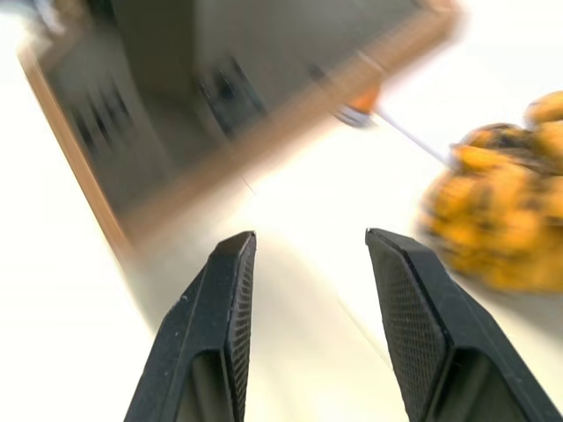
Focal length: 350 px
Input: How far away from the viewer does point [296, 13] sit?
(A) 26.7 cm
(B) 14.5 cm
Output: (B) 14.5 cm
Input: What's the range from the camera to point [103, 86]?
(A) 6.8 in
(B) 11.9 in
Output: (A) 6.8 in
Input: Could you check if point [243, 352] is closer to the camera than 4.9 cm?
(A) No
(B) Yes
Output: (A) No
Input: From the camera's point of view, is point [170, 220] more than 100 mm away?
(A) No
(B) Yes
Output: (B) Yes
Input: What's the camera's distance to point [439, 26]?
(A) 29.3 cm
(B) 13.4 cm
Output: (B) 13.4 cm
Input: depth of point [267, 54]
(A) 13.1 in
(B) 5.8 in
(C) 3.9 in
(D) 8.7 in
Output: (B) 5.8 in
